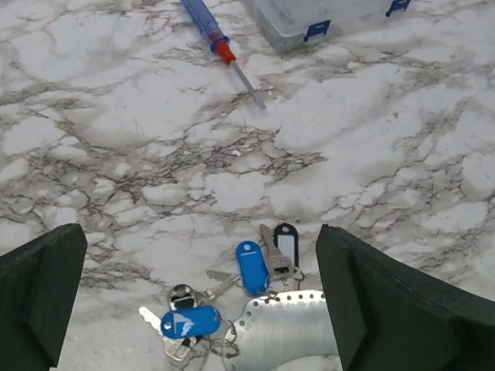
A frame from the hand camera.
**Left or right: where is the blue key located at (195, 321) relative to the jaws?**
Left

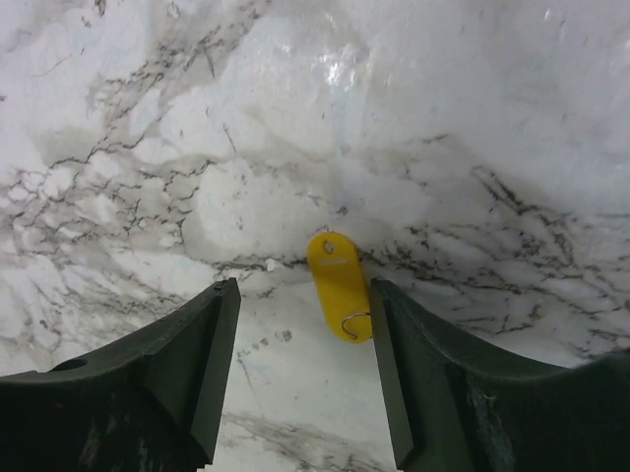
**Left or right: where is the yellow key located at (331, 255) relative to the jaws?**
Right

